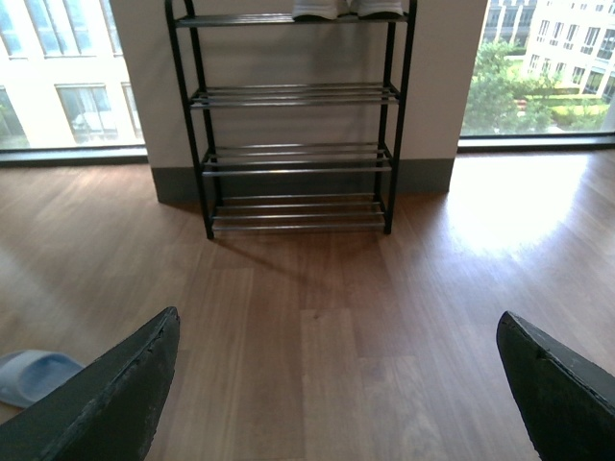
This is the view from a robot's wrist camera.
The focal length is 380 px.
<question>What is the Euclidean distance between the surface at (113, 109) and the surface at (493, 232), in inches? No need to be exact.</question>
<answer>56 in</answer>
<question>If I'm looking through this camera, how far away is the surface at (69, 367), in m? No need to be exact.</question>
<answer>0.67 m</answer>
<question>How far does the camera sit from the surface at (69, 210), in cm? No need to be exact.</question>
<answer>115 cm</answer>
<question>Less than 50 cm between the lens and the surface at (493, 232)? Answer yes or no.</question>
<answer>No</answer>
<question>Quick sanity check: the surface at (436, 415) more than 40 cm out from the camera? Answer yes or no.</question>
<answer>Yes</answer>
